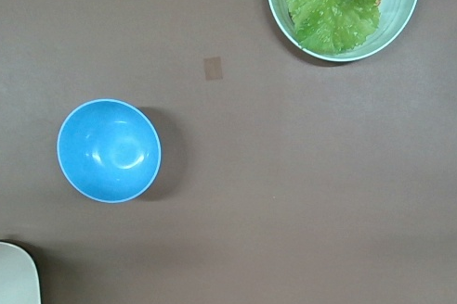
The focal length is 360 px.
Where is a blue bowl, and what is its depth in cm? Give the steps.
Pixel: (108, 145)
Endpoints: (108, 99), (108, 202)
Apparent size = 202 - 99 = 103 px
True size ≈ 13.5 cm
Depth = focal length × true size / apparent size = 360 × 13.5 / 103 = 47.2 cm
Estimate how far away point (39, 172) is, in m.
0.527
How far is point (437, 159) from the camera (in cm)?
52.2
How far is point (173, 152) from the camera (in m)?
0.521
